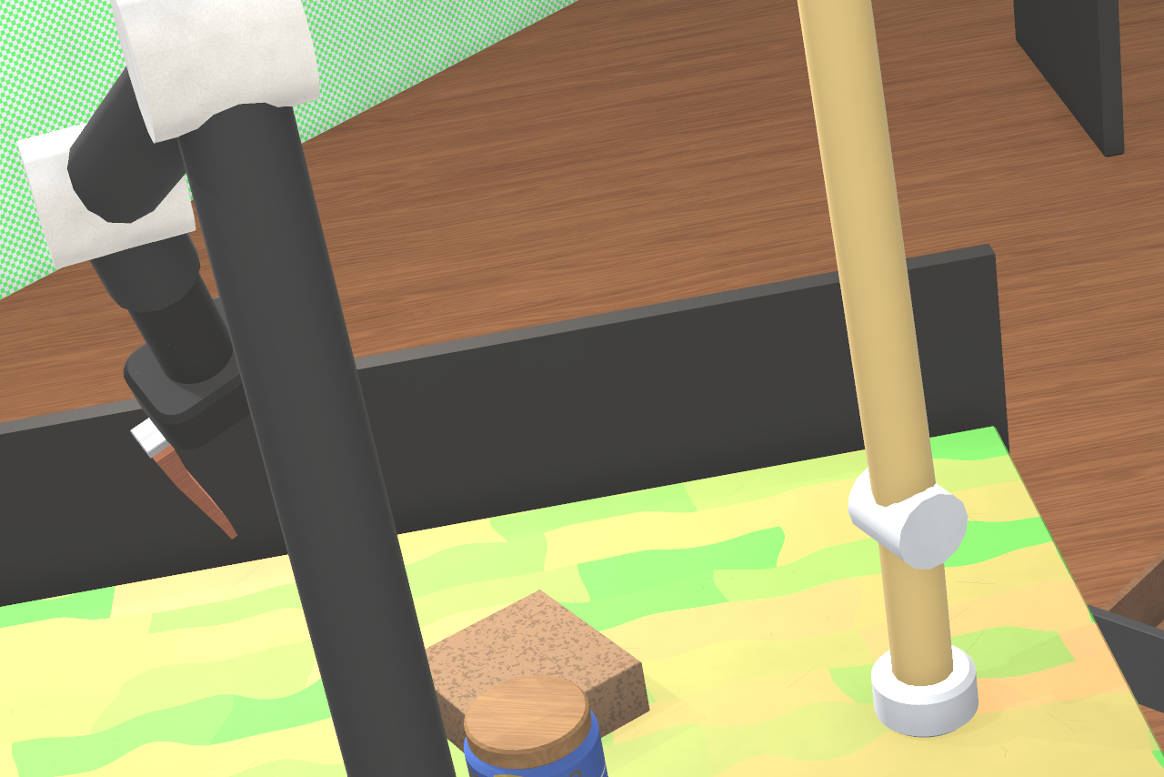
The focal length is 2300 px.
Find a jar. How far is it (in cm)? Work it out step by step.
Location: (533, 731)
Opposite edges: (464, 726), (597, 726)
Size in pixels = 597 - 464 = 133 px
Physical size ≈ 8.2 cm
Distance from the camera = focal length * physical size / size in pixels = 2300 * 8.2 / 133 = 141.8 cm
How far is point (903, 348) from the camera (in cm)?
143.0
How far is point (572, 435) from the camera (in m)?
1.86
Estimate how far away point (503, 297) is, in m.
3.65
